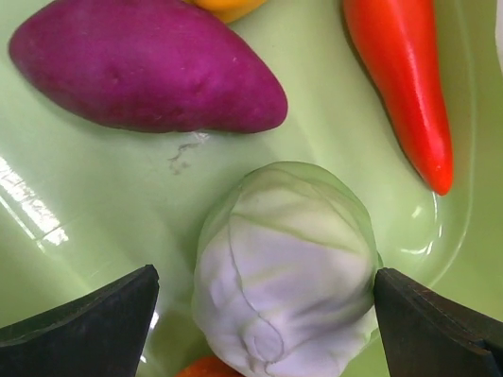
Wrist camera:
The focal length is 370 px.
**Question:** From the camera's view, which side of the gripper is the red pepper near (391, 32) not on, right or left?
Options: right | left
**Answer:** left

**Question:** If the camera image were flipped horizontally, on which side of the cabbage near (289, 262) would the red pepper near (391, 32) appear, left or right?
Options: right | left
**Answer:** left

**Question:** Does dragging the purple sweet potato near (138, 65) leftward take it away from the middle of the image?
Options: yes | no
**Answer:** yes

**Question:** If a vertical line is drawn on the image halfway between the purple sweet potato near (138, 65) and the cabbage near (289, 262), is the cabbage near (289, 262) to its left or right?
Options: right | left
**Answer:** right

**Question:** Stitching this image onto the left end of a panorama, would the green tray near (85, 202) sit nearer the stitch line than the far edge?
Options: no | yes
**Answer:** no

